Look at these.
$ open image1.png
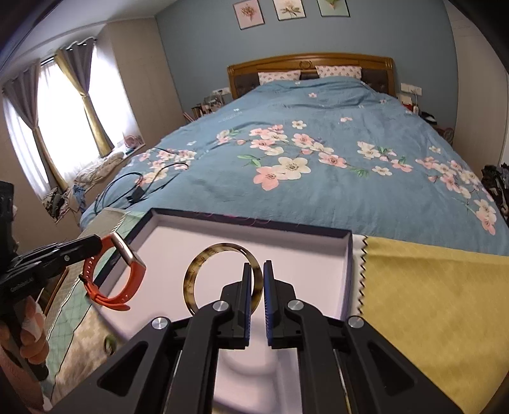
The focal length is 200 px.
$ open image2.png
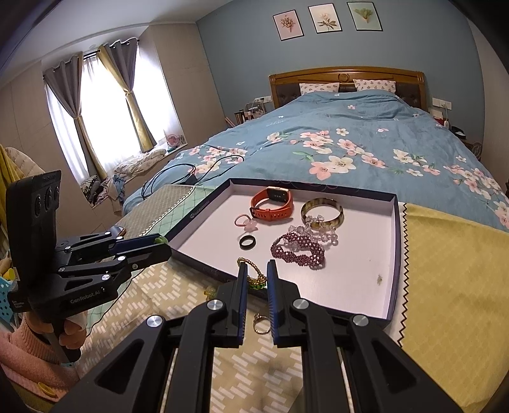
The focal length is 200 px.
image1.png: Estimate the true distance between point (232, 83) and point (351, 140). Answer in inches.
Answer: Close to 74.6 inches.
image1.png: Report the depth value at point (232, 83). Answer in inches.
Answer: 73.5 inches from the camera.
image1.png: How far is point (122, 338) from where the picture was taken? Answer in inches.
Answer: The camera is 6.4 inches from point (122, 338).
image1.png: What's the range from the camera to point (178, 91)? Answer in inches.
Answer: 87.7 inches from the camera.
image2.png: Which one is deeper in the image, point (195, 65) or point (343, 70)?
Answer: Probably point (195, 65).
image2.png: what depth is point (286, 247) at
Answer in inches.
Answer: Roughly 9.5 inches.
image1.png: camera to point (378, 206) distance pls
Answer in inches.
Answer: About 13.3 inches from the camera.
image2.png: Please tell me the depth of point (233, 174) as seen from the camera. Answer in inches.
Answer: Roughly 23.8 inches from the viewpoint.
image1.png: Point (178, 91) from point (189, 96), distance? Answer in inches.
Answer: ~8.3 inches
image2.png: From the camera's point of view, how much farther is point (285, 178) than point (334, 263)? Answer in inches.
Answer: Around 12.4 inches deeper.
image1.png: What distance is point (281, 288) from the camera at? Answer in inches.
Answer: 3.4 inches, roughly.
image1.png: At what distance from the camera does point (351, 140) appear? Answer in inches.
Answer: Looks like 24.8 inches.
